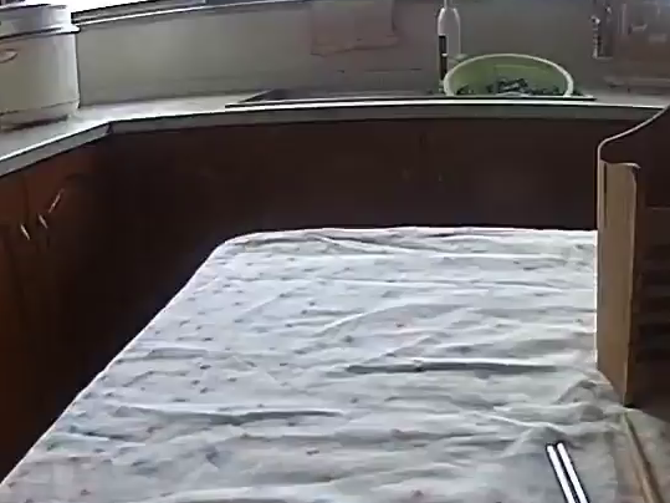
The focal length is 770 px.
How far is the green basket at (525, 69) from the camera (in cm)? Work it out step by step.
Actual size ≈ 30.2 cm
Opposite edges: (446, 74), (571, 76)
Size in pixels = √((571 - 446)² + (76 - 74)²) = 125 px
Depth = focal length × actual size / size in pixels = 770 × 30.2 / 125 = 186.0 cm
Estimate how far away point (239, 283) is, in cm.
64.7
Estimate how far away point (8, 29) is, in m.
1.508
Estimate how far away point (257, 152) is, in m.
1.572
